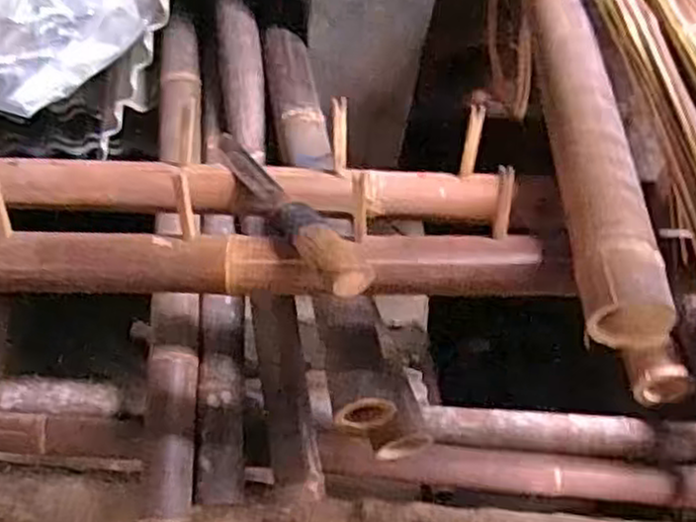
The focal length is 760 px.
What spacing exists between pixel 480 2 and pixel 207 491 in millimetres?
957

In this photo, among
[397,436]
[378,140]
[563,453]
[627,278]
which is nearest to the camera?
[627,278]

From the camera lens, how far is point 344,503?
1.228 m

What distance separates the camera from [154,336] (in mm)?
1121

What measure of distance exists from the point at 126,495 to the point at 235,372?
258 mm

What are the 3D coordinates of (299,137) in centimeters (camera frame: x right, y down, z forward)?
(-7.5, -18.3, 113.6)

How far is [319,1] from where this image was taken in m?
1.223

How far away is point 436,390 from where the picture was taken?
194.6 cm

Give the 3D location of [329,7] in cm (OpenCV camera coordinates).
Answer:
(-3.1, -40.6, 122.9)

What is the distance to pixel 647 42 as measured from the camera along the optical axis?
850 mm

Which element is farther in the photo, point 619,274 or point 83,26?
point 83,26

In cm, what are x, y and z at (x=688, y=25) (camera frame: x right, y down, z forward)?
(36.2, -25.1, 83.8)

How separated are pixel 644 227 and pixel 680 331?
0.569 metres

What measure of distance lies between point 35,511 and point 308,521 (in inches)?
17.40

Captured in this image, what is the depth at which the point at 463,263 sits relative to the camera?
0.765m

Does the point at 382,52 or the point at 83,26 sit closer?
the point at 83,26

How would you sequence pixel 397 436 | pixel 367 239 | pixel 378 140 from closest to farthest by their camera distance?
1. pixel 367 239
2. pixel 397 436
3. pixel 378 140

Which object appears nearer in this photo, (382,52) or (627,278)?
(627,278)

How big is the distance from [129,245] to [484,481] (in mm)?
748

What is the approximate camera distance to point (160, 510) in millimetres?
1069

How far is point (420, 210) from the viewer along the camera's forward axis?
85.1 cm

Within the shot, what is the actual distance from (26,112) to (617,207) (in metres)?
0.803

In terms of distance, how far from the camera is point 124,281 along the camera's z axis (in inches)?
29.86
